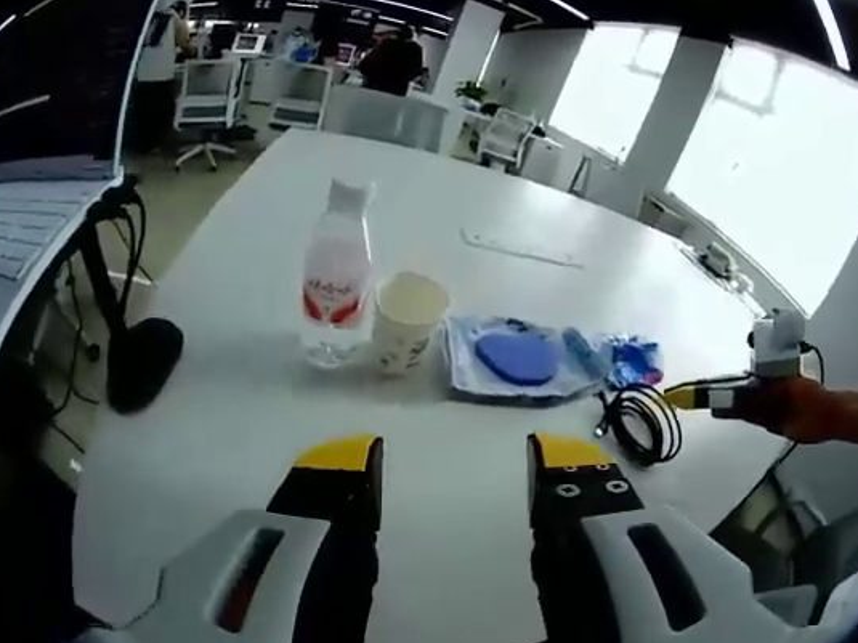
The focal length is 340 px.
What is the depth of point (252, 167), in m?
0.58
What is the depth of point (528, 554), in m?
0.20
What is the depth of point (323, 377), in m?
0.29
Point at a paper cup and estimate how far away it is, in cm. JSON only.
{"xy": [411, 303], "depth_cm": 31.6}
